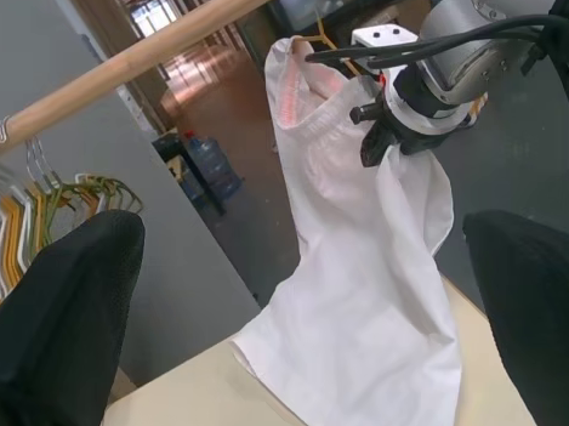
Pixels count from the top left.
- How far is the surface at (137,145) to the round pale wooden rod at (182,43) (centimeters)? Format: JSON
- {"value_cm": 54.4}
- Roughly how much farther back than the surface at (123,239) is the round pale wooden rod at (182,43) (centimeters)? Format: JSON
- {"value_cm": 28.9}
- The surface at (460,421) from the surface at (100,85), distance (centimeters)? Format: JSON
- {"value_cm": 37.7}
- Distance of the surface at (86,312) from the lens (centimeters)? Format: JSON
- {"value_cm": 7.2}
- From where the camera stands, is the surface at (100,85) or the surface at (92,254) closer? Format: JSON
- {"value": "surface at (92,254)"}
